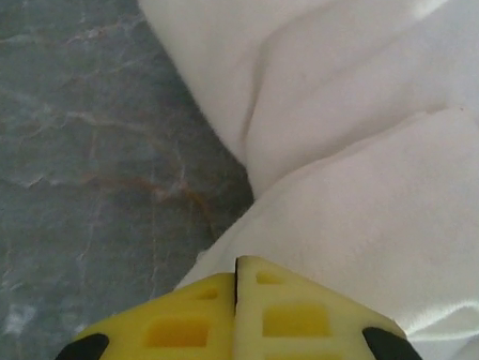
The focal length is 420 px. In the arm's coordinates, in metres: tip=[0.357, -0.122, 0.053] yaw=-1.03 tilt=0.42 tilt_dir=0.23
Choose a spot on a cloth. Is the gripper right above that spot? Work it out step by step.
Cloth: at (366, 28)
Spot straight below the gripper: (220, 228)
Gap right in the image ≈ 0.042 m
Gap up in the image ≈ 0.061 m
Image right, in the arm's axes = (cos(yaw), sin(yaw)) = (cos(-1.03), sin(-1.03)) = (0.515, -0.857)
Image up, in the arm's axes = (-sin(yaw), cos(yaw)) = (0.857, 0.515)
Move = gap right × image right + gap up × image up = 0.042 × (0.515, -0.857) + 0.061 × (0.857, 0.515) = (0.074, -0.005) m
Goal = tip + move = (0.357, -0.122) + (0.074, -0.005) = (0.431, -0.127) m
Length of the move = √(0.074² + (-0.005)²) = 0.074 m
Lined up (within 0.02 m)? 0.074 ≥ 0.02, so no
